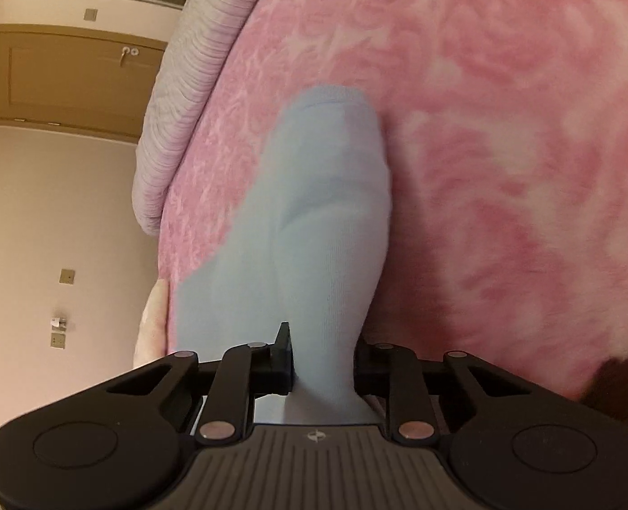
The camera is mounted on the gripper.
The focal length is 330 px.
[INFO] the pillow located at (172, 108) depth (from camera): 766 millimeters
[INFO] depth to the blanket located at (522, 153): 108 millimeters
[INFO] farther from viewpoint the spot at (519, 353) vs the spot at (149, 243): the spot at (149, 243)
